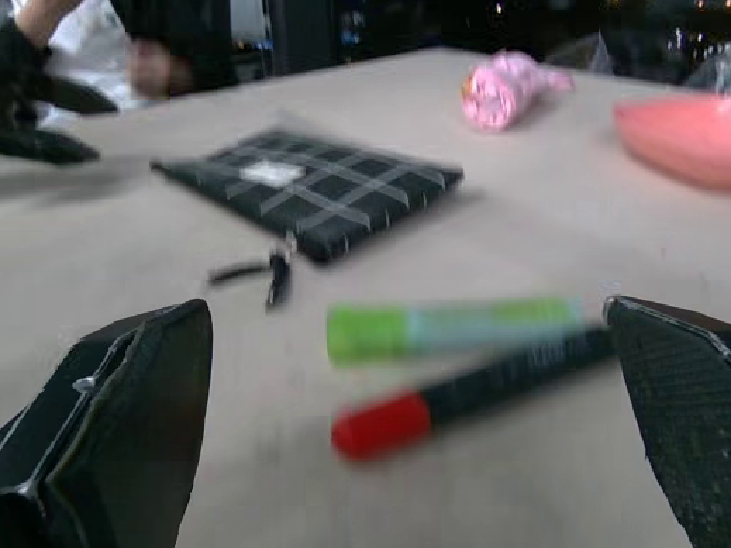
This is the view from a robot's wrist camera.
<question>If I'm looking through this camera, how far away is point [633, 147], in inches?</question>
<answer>Around 17.0 inches.</answer>
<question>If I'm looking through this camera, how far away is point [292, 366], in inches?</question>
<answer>Around 9.5 inches.</answer>
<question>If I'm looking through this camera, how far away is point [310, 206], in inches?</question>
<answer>Around 13.5 inches.</answer>
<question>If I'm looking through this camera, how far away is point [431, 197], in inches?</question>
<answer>Around 14.1 inches.</answer>
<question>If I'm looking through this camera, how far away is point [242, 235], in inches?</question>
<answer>Around 13.7 inches.</answer>
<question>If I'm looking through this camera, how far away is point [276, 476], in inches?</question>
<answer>Around 7.5 inches.</answer>
